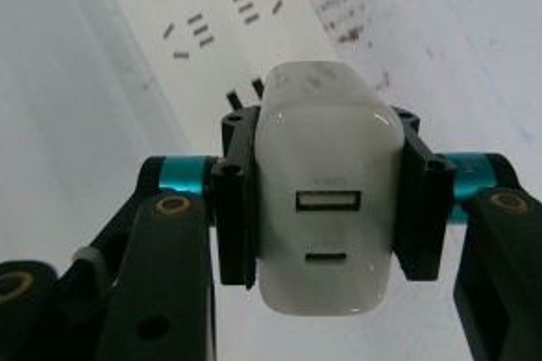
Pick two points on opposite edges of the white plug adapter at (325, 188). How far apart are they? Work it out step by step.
Real size ≈ 3.1 cm
Edges: (259, 188), (396, 188)
Size in pixels = 396 - 259 = 137 px
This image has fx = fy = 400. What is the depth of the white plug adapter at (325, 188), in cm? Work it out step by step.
Distance from the camera = focal length × real size / size in pixels = 400 × 3.1 / 137 = 9.1 cm
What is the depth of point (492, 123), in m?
0.235
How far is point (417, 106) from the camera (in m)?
0.233
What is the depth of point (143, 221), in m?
0.069
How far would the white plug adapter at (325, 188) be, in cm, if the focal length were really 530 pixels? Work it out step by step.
Distance from the camera = focal length × real size / size in pixels = 530 × 3.1 / 137 = 12.0 cm
